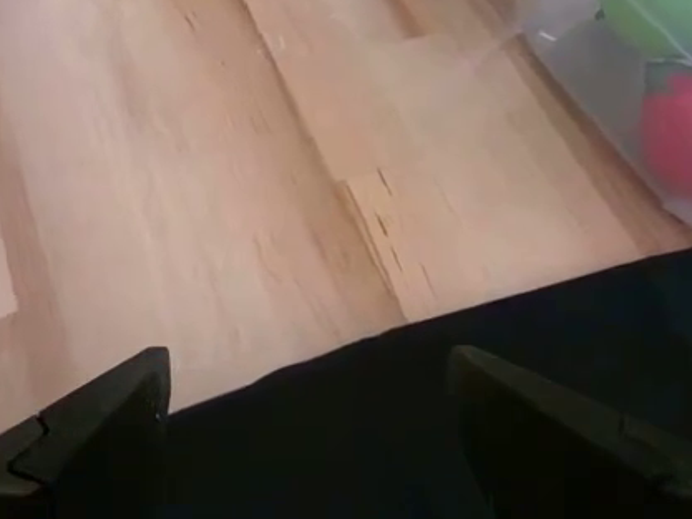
> Please tell me the depth of the surface at (667, 93) as seen from the camera.
0.226m
> What's the depth of the surface at (482, 342) in this frame?
0.209m
> Say how much deeper the surface at (379, 372) sits than the surface at (203, 509).
0.033m
> Between the surface at (641, 186) and the surface at (657, 362), which is nearer the lens?
the surface at (657, 362)
> Give the depth of the surface at (19, 131) relative to the camera.
0.221m
> How much distance lies between the surface at (203, 509) and the surface at (19, 131), point to point?
0.178m
